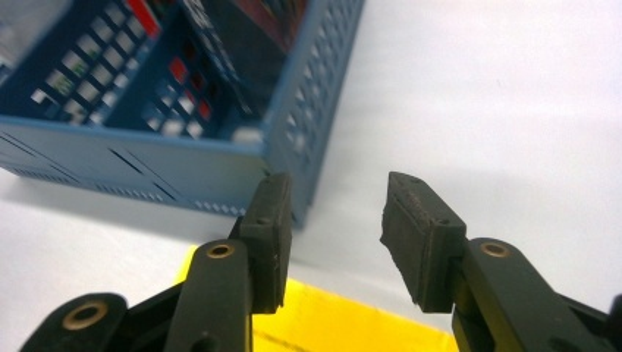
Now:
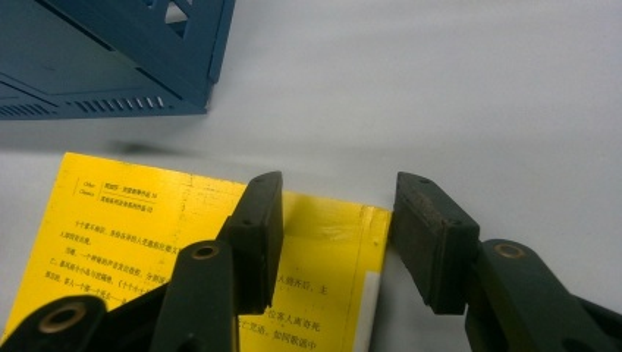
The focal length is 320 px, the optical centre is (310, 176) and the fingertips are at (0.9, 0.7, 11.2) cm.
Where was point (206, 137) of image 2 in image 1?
[305, 250]
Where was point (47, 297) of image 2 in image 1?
out of view
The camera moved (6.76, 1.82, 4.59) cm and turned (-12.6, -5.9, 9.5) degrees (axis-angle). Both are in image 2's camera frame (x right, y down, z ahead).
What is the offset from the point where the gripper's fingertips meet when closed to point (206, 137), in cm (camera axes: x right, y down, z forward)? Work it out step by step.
In image 1: (305, 250)
Lens distortion: small
With the camera's turn undone = (305, 250) rotated by (12.6, 5.9, -9.5) degrees = (344, 176)
Disparity in x = 344 - 206 = 138 px
Pixels from centre = 344 - 310 = 34 px
Depth = (focal length · move right - pixels from centre · move ahead) / disparity = (320 · 6.76 - 34 · 4.59) / 138 = (2163.2 - 156.06) / 138 = 2007.14 / 138 = 14.5 cm
Right of the camera = (x - centre x) · depth / focal length = (206 - 310) · 14.5 / 320 = -4.7 cm
Down from the camera = (y - centre y) · depth / focal length = (137 - 176) · 14.5 / 320 = -1.8 cm
Offset = (right, down, depth) - fingertips = (-4.7, -1.8, 14.5) - (0.9, 0.7, 11.2) = (-5.6, -2.5, 3.3) cm
Is that point where the fingertips would close? no
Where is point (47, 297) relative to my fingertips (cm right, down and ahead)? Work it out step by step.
In image 1: out of view, so can't triangulate
Estimated depth ≈ 12.9 cm
Right of the camera = (x - centre x) · depth / focal length = (47 - 310) · 12.9 / 320 = -10.6 cm
Down from the camera = (y - centre y) · depth / focal length = (297 - 176) · 12.9 / 320 = 4.9 cm
Offset = (right, down, depth) - fingertips = (-10.6, 4.9, 12.9) - (0.9, 0.7, 11.2) = (-11.5, 4.2, 1.7) cm
Is that point where the fingertips would close? no
